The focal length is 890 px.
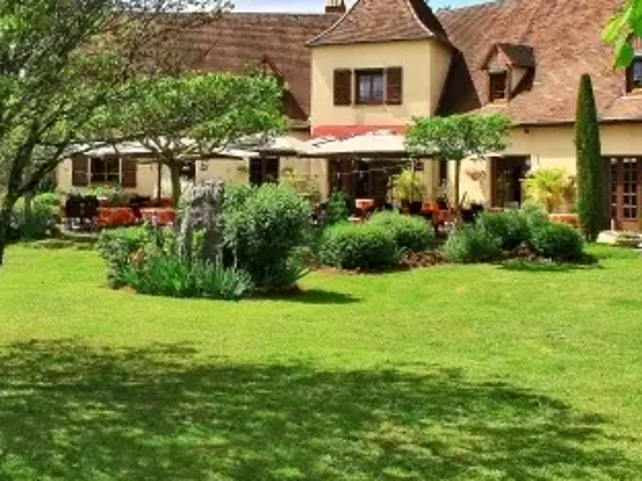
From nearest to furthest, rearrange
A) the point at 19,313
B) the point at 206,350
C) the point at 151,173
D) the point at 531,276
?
the point at 206,350, the point at 19,313, the point at 531,276, the point at 151,173

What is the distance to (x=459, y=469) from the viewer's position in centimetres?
680

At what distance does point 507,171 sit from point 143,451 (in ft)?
74.4

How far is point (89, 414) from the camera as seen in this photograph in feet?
25.3

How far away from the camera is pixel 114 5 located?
24.7ft

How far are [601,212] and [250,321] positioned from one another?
15154 millimetres

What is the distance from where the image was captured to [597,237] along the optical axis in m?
25.1

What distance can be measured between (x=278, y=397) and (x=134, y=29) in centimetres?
367

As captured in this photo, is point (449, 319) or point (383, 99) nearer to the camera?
point (449, 319)

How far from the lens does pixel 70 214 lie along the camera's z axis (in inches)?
1084

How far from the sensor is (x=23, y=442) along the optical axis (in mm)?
6803

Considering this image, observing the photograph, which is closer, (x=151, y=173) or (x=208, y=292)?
(x=208, y=292)

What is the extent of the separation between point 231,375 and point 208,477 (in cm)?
319

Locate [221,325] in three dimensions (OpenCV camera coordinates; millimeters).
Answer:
(-1465, 1145, 12353)

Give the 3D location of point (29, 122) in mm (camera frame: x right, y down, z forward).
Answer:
(-2606, -1039, 7483)

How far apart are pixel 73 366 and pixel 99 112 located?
3.12m

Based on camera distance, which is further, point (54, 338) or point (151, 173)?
point (151, 173)

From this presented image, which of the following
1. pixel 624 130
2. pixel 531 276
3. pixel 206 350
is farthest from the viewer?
pixel 624 130

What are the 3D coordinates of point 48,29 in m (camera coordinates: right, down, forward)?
(-2.29, -1.75, 6.98)

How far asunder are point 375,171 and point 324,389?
21.4 m

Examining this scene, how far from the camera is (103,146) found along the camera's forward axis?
9207mm

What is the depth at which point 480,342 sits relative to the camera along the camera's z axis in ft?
38.6

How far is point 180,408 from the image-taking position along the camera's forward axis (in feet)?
26.5
